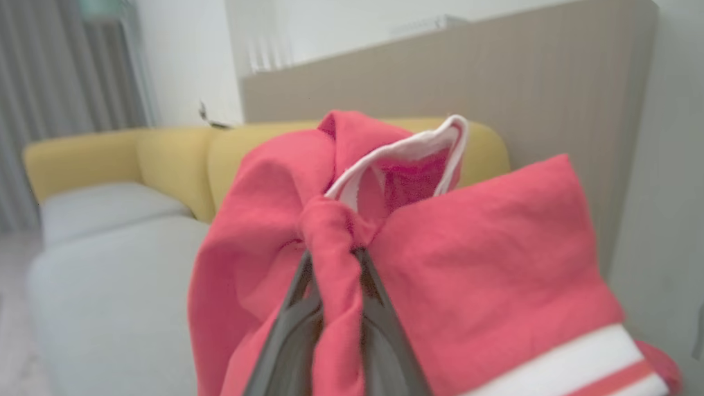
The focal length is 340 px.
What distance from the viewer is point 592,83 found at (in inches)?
27.40

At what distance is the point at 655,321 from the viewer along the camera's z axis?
89.3 centimetres

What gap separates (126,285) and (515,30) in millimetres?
1055

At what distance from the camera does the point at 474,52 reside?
85.0 cm

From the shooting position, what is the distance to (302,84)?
1.340 m

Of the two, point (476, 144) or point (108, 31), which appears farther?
point (108, 31)

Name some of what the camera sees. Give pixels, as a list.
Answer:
- garment (479, 254)

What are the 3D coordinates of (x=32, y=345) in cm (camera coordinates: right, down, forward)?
(-115.8, 52.8, 108.6)

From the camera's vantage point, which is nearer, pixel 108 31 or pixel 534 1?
pixel 534 1

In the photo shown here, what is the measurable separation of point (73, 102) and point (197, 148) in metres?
2.078

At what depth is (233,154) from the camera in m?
1.223

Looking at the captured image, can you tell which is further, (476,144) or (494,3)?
(494,3)

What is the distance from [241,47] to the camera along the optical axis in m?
1.642

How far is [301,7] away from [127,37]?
2.120 metres

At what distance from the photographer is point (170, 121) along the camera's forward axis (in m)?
2.545

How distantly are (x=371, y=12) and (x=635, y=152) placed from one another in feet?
3.247

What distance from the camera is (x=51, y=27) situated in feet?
8.294

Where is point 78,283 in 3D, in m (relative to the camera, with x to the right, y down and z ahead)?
(-0.684, 0.213, 0.783)
